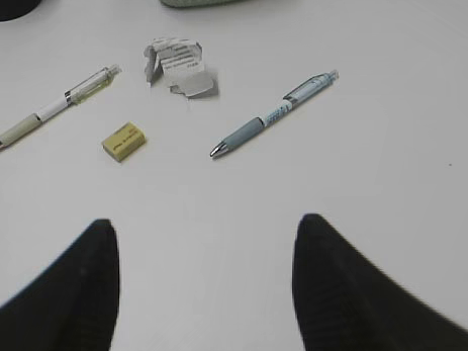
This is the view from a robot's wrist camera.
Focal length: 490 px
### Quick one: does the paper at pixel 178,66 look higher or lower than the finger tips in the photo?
higher

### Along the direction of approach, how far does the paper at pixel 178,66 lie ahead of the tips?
34.3 cm

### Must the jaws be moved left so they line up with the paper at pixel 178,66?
yes

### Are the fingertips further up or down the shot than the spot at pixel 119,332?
up

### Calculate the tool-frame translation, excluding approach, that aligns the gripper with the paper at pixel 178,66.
left 2.0 cm and down 4.4 cm

